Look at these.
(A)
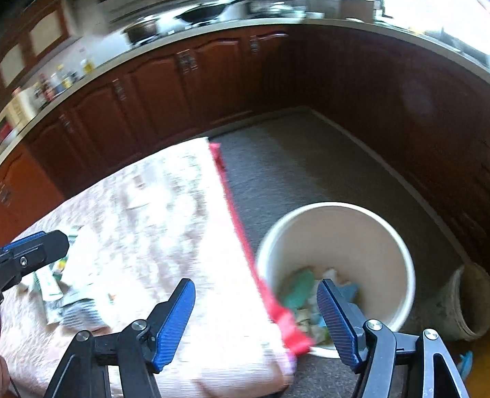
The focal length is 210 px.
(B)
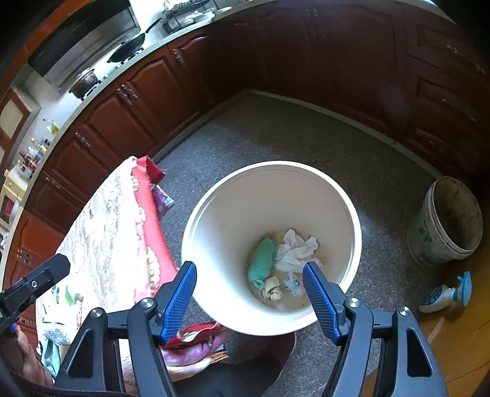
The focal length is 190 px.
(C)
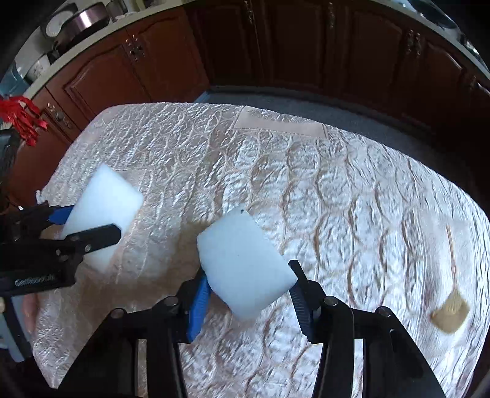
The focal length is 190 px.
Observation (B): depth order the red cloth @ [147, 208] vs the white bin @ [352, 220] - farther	The red cloth.
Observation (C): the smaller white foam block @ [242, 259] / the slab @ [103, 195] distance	14.9 cm.
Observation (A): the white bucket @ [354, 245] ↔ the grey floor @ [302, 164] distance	82.0 cm.
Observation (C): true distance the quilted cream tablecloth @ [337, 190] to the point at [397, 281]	8.9 cm.
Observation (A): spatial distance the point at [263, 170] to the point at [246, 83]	63.9 cm.
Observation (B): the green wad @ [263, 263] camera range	46.8 cm.
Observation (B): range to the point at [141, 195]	31.5 cm.
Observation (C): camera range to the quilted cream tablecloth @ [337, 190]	14.0 cm.
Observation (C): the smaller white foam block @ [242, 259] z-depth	9.9 cm.
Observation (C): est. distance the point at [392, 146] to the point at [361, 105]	30.8 cm.
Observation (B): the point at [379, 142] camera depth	76.0 cm.
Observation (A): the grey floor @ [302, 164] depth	116.5 cm.
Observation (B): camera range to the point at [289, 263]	46.5 cm.
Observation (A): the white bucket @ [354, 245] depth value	40.8 cm.
